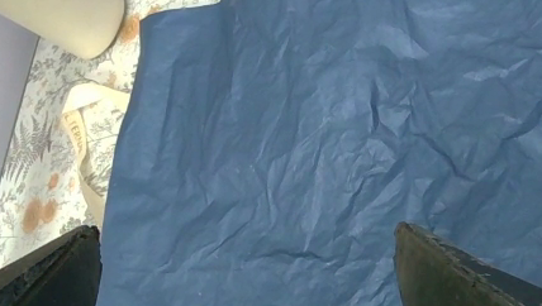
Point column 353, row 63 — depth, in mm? 399 mm
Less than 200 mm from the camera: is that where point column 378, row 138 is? Nope
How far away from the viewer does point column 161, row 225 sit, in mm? 506 mm
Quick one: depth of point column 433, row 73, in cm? 37.0 cm
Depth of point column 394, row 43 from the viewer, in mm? 388 mm
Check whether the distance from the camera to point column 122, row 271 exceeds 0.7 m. Nope
